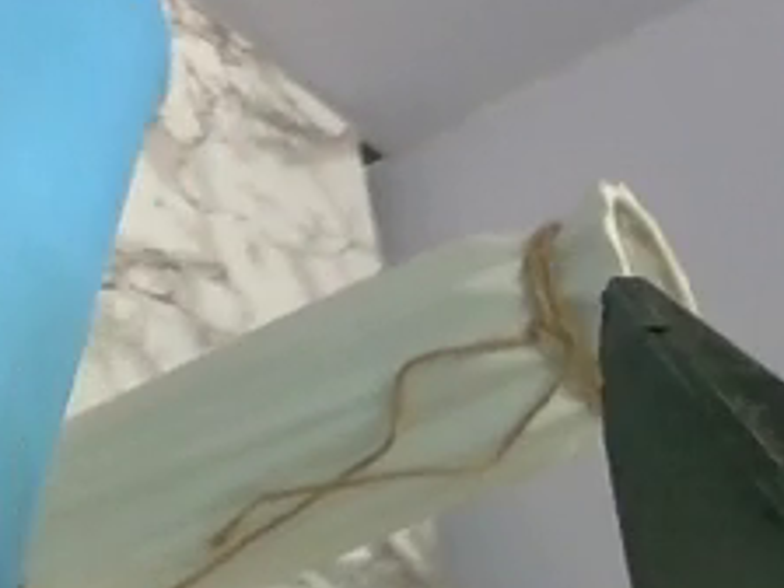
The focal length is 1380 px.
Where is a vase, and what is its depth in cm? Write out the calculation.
Position in the image: (320, 439)
Endpoints: (298, 313), (396, 530)
Apparent size = √((396 − 298)² + (530 − 313)²) = 238 px
Real size ≈ 7.5 cm
Distance from the camera = focal length × real size ÷ apparent size = 1380 × 7.5 ÷ 238 = 43.5 cm
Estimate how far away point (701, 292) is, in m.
0.787
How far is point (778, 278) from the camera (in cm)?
76.6
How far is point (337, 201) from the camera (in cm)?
84.9
